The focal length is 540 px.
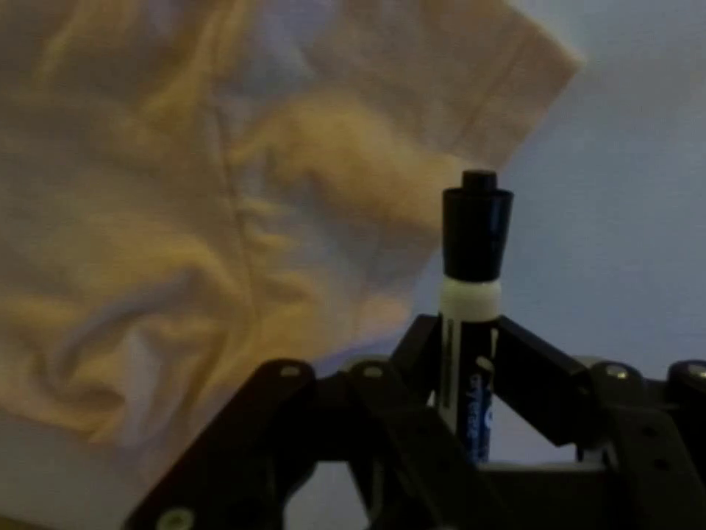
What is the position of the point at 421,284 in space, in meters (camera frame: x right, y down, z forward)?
(0.029, 0.008, 0.229)

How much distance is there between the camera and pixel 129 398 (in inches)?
10.56

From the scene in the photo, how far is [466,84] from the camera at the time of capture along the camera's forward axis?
204 mm

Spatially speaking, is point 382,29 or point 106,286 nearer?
point 382,29

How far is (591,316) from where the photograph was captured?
0.722 feet

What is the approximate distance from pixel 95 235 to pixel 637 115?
232mm

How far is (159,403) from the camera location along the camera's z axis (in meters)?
0.267

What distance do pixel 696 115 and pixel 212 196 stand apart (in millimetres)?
190

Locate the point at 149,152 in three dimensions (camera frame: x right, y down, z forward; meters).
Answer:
(-0.087, -0.048, 0.233)

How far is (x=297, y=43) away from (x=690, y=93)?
0.148 m

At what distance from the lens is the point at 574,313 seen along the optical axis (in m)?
0.221

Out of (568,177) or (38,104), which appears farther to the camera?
(38,104)

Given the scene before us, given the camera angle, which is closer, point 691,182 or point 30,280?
point 691,182

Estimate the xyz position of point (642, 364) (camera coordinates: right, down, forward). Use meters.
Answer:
(0.119, 0.041, 0.221)

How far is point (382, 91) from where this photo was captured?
0.691ft

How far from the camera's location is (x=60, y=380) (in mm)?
271

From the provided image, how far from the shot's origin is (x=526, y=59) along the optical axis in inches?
7.79

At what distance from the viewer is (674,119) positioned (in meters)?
0.197

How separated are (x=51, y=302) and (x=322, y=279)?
134 mm

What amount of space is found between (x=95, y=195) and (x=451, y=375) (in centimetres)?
18.1

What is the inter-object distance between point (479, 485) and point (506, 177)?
156 mm
